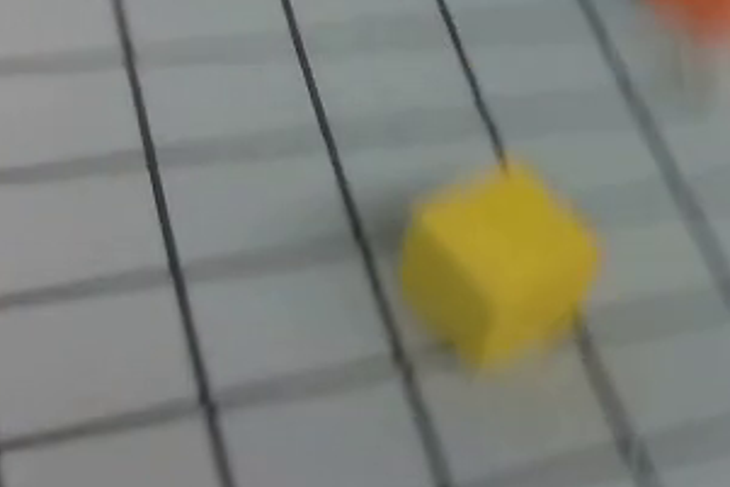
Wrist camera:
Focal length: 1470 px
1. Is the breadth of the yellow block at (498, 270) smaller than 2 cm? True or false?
False
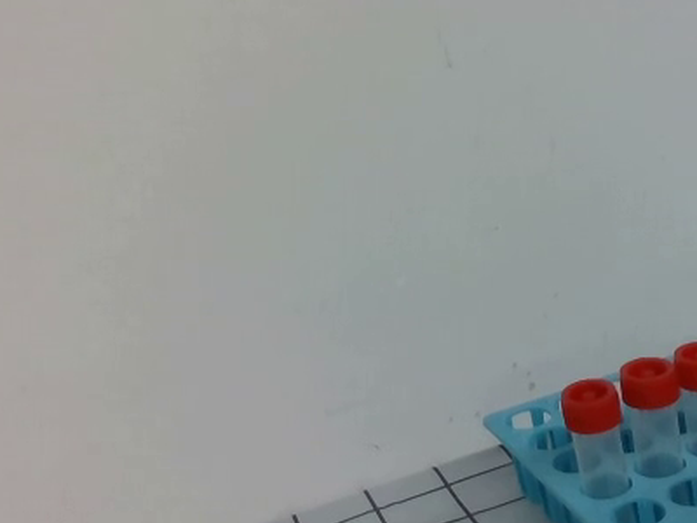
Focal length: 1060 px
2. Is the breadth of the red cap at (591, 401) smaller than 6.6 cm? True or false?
True
